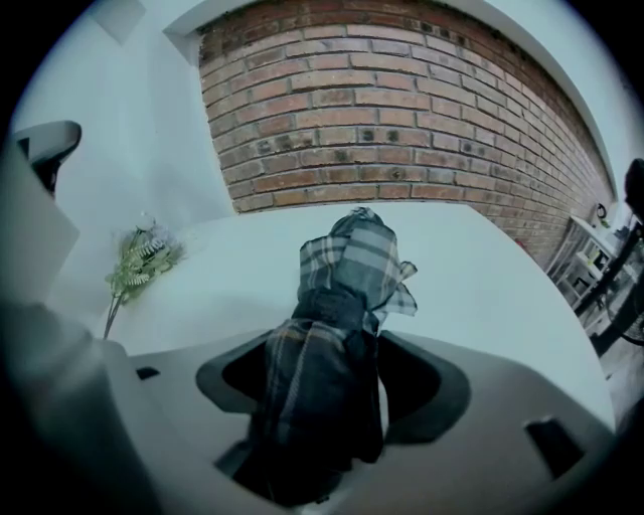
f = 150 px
At what distance from the camera does the spot at pixel (370, 188) appear? Reply in plain English. The depth of the spot at pixel (370, 188) is 485 mm.
From the camera, how far is the spot at pixel (309, 143)? Reply in plain English. The camera sees the spot at pixel (309, 143) at a depth of 401 mm.
Estimate how far from the lens the spot at pixel (281, 148) is. Reply in plain English. Relative to the camera, the spot at pixel (281, 148) sits at a depth of 410 mm.
